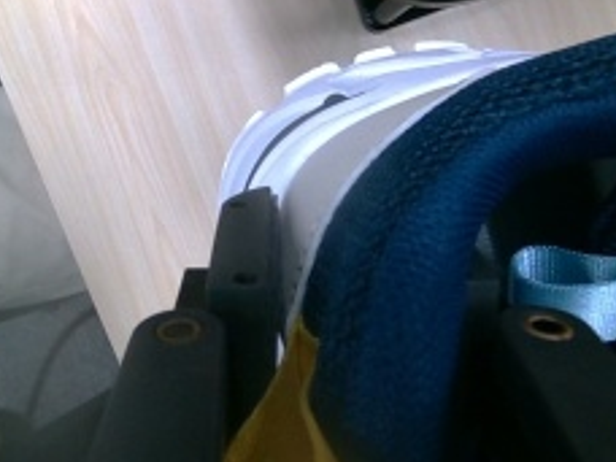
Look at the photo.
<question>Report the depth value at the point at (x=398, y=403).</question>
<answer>73 mm</answer>
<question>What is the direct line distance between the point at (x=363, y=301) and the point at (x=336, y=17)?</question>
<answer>389 mm</answer>
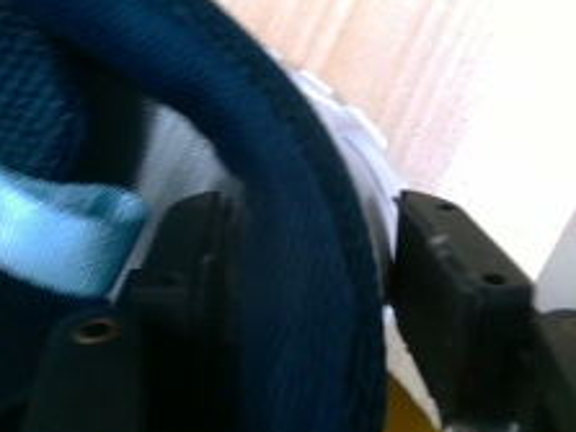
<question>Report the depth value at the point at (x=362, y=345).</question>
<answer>70 mm</answer>
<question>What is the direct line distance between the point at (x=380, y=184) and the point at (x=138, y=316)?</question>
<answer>57 mm</answer>
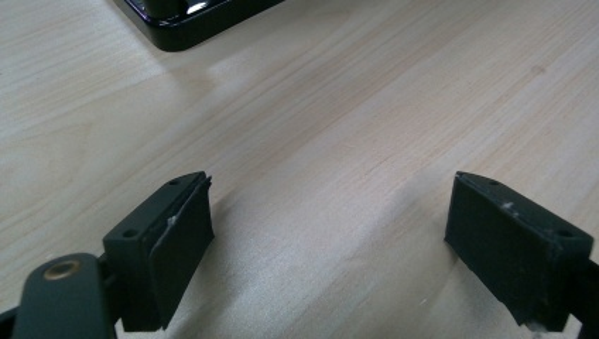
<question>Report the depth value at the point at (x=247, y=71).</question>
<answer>138 mm</answer>
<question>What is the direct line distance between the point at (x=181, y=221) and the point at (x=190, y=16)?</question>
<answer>104 mm</answer>
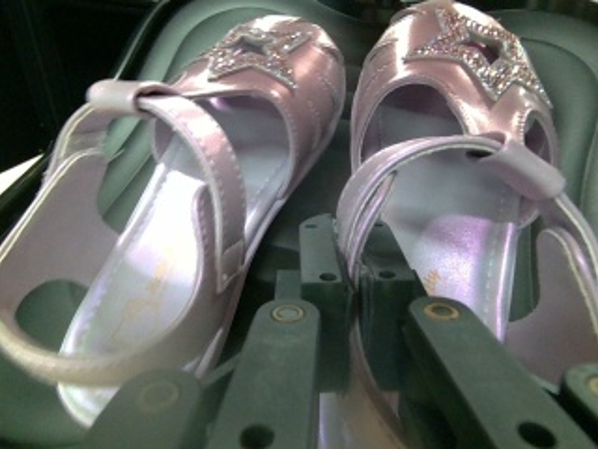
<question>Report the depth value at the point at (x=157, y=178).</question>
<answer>169 mm</answer>
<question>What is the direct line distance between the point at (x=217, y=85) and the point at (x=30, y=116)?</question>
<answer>1460 mm</answer>
